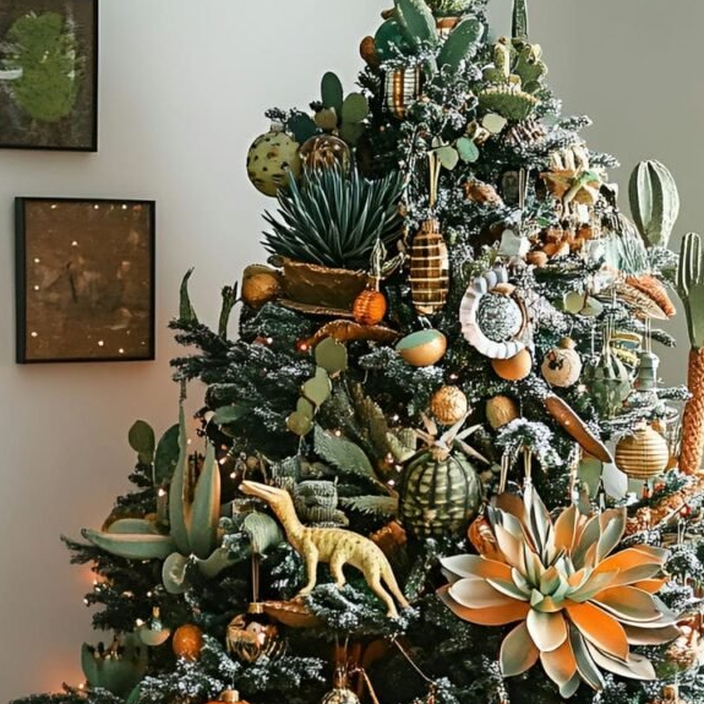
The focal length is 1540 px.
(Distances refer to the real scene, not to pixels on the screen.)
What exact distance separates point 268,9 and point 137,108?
383mm

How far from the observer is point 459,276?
2.62 meters

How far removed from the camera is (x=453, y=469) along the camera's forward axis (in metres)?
2.52

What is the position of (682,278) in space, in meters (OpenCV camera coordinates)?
(0.64, -0.14, 2.97)

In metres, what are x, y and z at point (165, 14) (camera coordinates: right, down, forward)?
(-0.38, -0.70, 3.29)

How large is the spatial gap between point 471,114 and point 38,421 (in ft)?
3.70

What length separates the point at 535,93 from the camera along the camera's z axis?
279 centimetres

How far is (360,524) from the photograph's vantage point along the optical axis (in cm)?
267

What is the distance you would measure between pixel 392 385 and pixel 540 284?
310 millimetres

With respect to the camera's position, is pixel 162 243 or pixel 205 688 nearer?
pixel 205 688

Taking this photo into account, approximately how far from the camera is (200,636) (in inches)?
102

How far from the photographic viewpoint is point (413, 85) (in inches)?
105

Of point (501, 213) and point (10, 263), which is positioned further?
point (10, 263)

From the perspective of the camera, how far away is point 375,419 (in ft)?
8.59

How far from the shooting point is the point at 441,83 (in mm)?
2657

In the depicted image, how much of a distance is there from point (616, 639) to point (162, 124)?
1.49m

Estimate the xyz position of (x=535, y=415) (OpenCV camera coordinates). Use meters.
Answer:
(0.32, 0.11, 2.65)

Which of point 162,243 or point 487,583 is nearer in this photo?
point 487,583

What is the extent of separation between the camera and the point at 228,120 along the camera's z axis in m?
3.36

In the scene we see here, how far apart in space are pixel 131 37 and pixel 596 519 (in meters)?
1.46

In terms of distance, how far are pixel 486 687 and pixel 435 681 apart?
0.09 m
